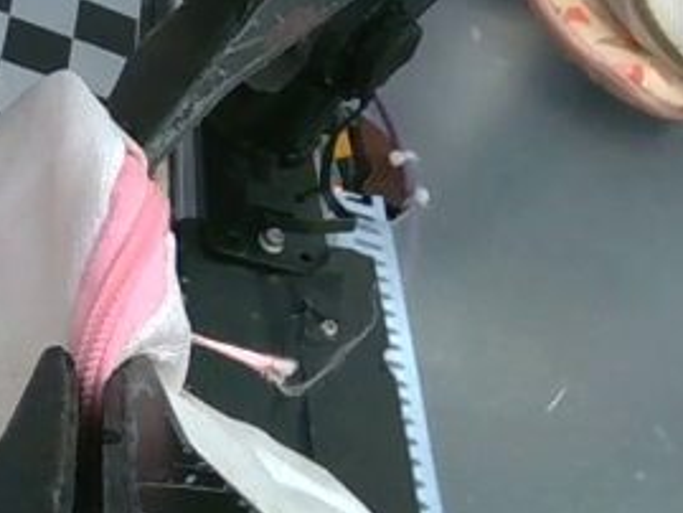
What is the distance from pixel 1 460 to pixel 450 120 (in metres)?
0.648

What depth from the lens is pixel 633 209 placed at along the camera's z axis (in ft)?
2.545

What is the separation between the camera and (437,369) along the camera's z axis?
23.00 inches

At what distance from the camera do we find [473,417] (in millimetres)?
577

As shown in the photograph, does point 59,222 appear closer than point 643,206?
Yes

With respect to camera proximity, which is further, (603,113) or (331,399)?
(603,113)

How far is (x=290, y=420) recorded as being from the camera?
0.513 metres

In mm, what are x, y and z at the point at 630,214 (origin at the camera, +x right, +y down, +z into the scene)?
(182, -28, 772)

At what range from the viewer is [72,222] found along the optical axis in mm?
149

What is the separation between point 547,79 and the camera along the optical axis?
0.824 m

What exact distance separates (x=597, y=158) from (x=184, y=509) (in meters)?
0.730

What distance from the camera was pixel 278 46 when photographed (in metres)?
0.216

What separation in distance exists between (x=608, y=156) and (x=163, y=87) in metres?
0.618

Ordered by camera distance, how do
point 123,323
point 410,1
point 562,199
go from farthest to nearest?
point 562,199, point 410,1, point 123,323

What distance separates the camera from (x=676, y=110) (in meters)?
0.837

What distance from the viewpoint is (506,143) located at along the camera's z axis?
2.456 ft

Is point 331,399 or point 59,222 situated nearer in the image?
point 59,222

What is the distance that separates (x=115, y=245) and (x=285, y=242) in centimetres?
43.0

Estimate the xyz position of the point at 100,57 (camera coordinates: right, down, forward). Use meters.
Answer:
(-0.127, -0.105, 0.566)

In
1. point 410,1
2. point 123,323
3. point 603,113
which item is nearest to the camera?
point 123,323

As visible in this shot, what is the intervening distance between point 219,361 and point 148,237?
368 millimetres

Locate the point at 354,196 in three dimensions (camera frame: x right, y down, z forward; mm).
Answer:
(4, -34, 637)

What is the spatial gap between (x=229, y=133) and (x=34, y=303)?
443mm
